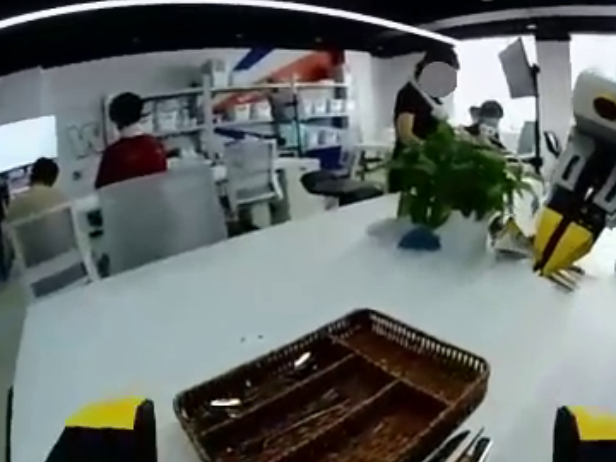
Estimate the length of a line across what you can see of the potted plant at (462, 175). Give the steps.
True size: about 25.9 cm
Edge pixels: (417, 225), (489, 148)
Apparent size = sqrt((489 - 417)^2 + (225 - 148)^2) = 105 px
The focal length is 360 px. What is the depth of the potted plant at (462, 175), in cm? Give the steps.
Distance from the camera = focal length * true size / apparent size = 360 * 25.9 / 105 = 88.8 cm
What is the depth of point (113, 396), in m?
0.435
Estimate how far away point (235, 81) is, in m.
5.203
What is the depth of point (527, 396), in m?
0.426
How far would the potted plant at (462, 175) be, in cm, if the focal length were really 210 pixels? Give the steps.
Distance from the camera = focal length * true size / apparent size = 210 * 25.9 / 105 = 51.8 cm
